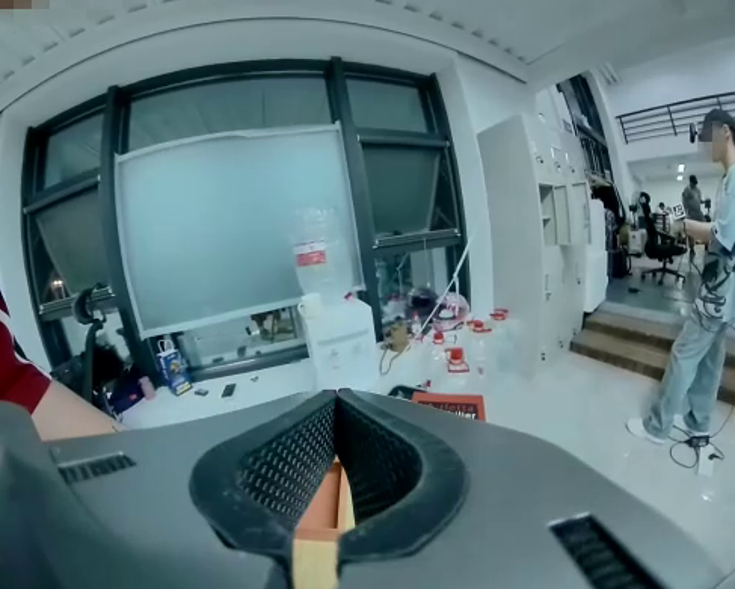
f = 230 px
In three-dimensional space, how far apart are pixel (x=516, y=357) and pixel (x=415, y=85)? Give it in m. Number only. 2.44
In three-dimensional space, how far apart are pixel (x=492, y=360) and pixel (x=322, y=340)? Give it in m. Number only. 1.15
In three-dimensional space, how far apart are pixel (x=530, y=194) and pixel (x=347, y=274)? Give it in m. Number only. 1.26
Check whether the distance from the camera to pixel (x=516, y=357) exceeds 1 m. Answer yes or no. Yes.
